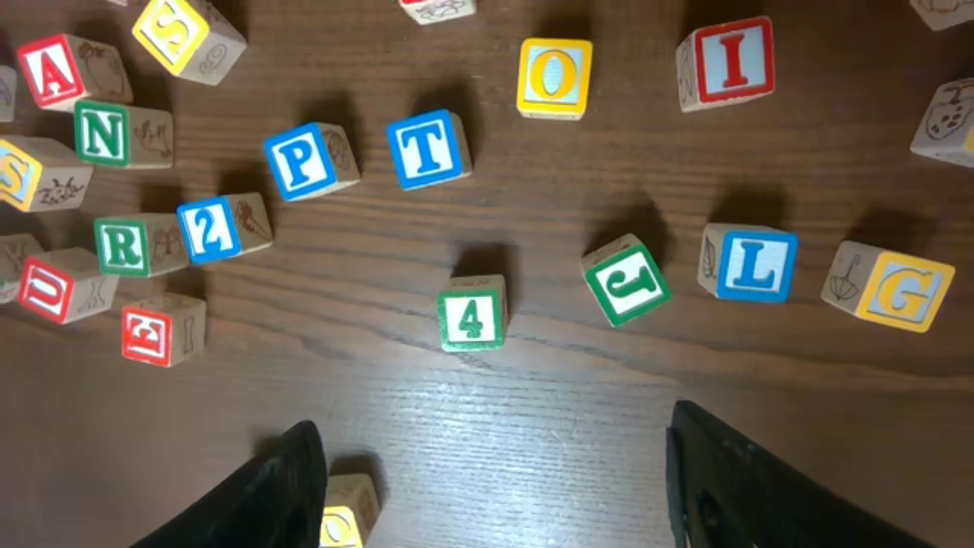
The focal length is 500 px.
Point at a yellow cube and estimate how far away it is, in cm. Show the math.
Pixel: (556, 60)
Opposite edges: (551, 117), (557, 40)
Span in pixels = √((557 - 551)² + (117 - 40)²) = 77 px
Real span ≈ 3.1 cm
Depth = focal length · real span / span in pixels = 500 · 3.1 / 77 = 20.1 cm
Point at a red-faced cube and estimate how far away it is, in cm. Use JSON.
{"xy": [725, 54], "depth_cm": 19.7}
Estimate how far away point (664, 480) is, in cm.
27.2
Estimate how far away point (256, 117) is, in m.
0.261
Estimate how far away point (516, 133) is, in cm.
24.4
